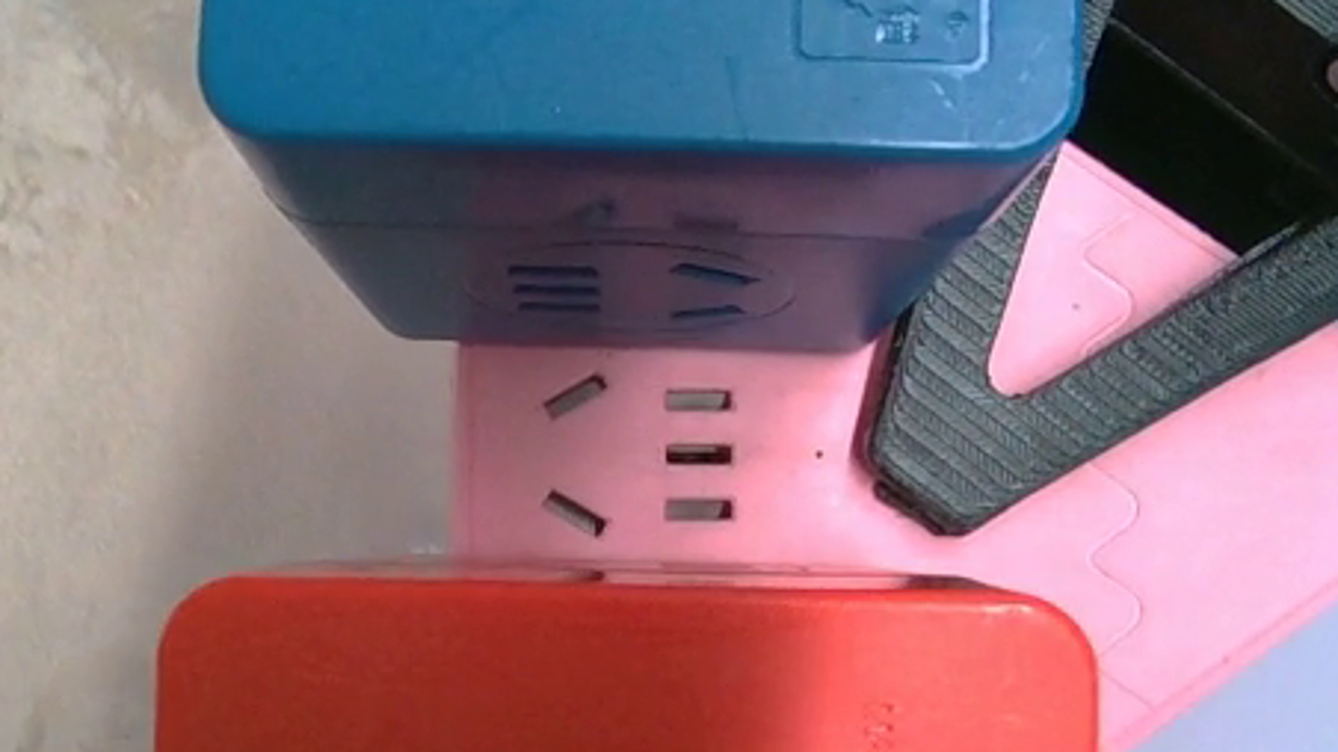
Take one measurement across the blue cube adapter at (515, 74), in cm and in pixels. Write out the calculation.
True size ≈ 5.5 cm
Edge pixels: (202, 74), (1081, 74)
Apparent size = 1081 - 202 = 879 px
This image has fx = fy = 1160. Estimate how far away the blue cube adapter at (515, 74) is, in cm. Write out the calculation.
Depth = focal length × true size / apparent size = 1160 × 5.5 / 879 = 7.3 cm
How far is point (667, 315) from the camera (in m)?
0.114
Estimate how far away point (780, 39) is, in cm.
7.1
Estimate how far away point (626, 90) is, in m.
0.071
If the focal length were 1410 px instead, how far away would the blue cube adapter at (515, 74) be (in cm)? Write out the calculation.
Depth = focal length × true size / apparent size = 1410 × 5.5 / 879 = 8.8 cm
